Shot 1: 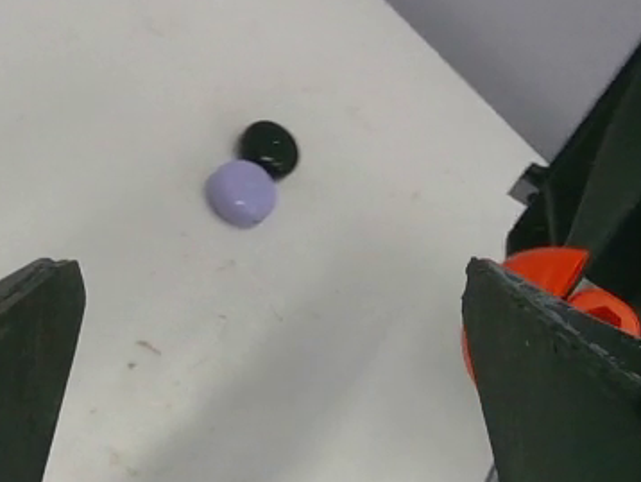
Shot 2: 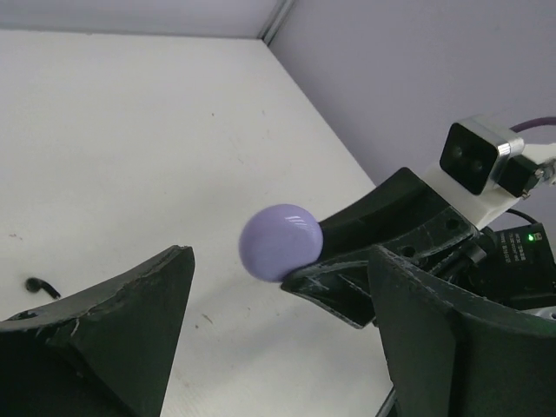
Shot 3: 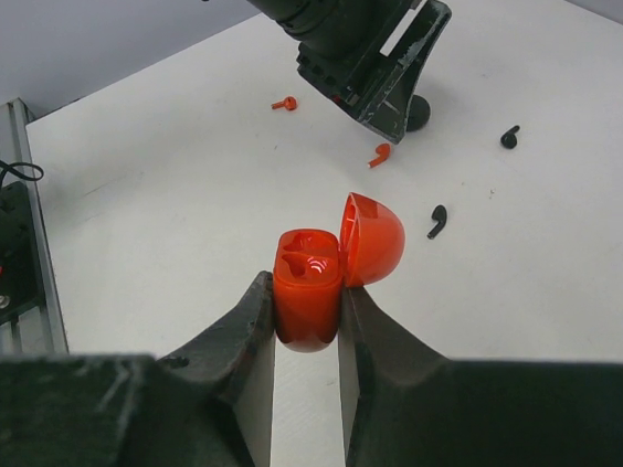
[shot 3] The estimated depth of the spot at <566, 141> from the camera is 41.9 centimetres.
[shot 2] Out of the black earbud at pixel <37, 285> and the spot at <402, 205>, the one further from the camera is the black earbud at pixel <37, 285>.
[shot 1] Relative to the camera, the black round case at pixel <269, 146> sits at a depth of 52.9 centimetres.
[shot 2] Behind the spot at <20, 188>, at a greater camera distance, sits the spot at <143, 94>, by 16.0 centimetres.
